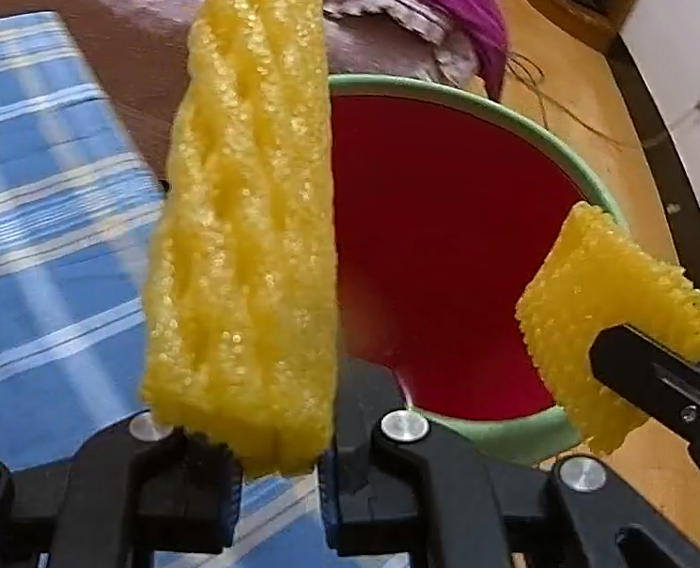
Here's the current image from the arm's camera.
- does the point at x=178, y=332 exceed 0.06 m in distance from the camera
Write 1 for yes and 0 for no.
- 1
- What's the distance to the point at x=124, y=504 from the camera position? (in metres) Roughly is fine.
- About 0.07 m.
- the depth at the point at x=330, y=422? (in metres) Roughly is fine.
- About 0.08 m.
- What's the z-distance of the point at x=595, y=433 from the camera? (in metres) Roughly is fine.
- About 0.17 m.
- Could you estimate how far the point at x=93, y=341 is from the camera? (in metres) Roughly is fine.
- About 0.22 m.
